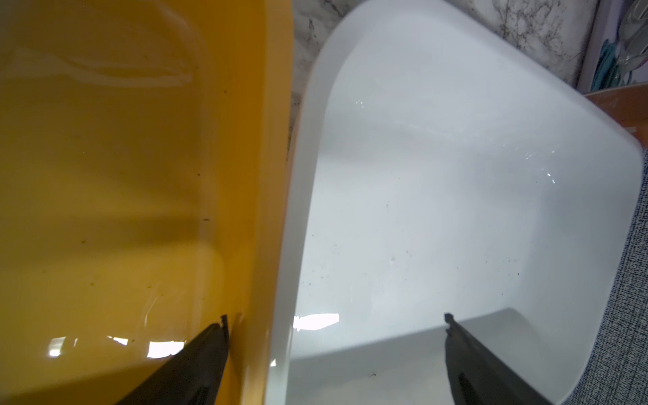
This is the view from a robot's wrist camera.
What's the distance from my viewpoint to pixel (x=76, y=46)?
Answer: Pixel (x=76, y=46) sits about 0.092m away.
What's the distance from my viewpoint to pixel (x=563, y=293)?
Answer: Pixel (x=563, y=293) sits about 0.248m away.
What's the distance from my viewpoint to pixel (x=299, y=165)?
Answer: Pixel (x=299, y=165) sits about 0.074m away.
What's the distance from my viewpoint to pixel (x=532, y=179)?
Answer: Pixel (x=532, y=179) sits about 0.255m away.
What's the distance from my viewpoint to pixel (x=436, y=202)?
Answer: Pixel (x=436, y=202) sits about 0.195m away.
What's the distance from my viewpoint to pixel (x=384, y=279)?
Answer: Pixel (x=384, y=279) sits about 0.187m away.
